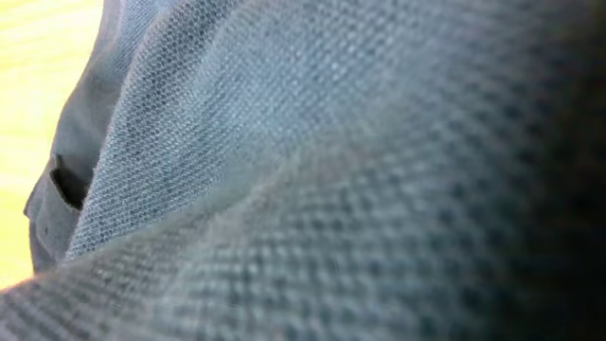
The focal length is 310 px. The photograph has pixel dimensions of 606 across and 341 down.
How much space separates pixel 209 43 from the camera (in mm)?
93

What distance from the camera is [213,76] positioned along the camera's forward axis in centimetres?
9.1

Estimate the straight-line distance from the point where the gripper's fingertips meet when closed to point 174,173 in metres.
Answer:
0.05

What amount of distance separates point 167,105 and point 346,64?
0.197ft

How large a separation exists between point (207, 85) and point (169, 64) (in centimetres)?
1.7

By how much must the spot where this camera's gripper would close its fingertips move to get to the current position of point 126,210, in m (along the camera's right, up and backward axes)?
(-0.056, 0.021, -0.004)

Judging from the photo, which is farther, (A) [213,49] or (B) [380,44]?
(A) [213,49]

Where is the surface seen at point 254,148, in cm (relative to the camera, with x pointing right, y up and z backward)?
(-1.2, 0.6, -8.3)

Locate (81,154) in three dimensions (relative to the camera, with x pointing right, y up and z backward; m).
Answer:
(-0.099, 0.007, -0.138)

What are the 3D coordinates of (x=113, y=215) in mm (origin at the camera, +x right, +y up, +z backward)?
(-61, -15, -99)

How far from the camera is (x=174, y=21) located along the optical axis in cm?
9.5

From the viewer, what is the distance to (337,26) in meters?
0.07

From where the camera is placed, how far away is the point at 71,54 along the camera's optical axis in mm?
207

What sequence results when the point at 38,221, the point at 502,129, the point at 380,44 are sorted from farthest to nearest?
the point at 38,221, the point at 380,44, the point at 502,129

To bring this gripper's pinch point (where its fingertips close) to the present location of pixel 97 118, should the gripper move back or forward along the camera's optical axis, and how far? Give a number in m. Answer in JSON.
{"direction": "forward", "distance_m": 0.037}

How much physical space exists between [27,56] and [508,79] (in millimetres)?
310

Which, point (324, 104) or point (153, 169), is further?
point (153, 169)

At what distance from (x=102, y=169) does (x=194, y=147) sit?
37mm

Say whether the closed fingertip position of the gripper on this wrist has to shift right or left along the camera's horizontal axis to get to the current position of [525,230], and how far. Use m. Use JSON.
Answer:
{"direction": "right", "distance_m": 0.030}

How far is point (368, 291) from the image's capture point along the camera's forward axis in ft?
0.14

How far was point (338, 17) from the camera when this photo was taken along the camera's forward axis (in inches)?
2.85

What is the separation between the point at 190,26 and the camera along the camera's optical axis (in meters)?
0.09

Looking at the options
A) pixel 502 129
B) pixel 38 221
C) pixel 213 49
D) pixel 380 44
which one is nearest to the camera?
pixel 502 129

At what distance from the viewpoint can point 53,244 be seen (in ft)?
0.45

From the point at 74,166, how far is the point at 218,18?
0.10 meters

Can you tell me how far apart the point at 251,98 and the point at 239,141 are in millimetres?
12

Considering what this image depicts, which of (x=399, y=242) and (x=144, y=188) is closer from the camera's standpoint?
(x=399, y=242)
